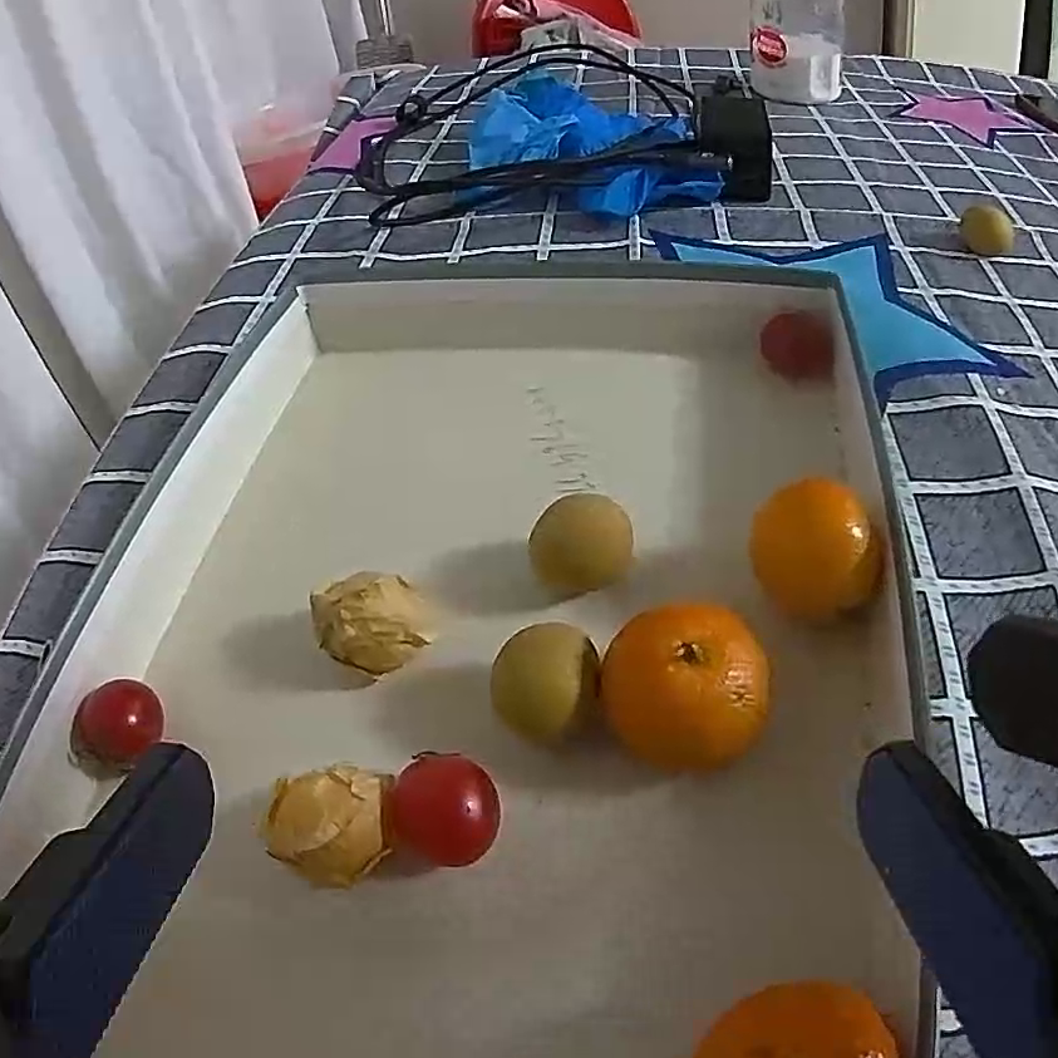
Width across the red tomato seen at (443, 810), please. Tell me briefly.
Probably around 0.024 metres.

Width across the wrinkled tan fruit seen at (549, 668), please. Tell me briefly.
Probably around 0.024 metres.

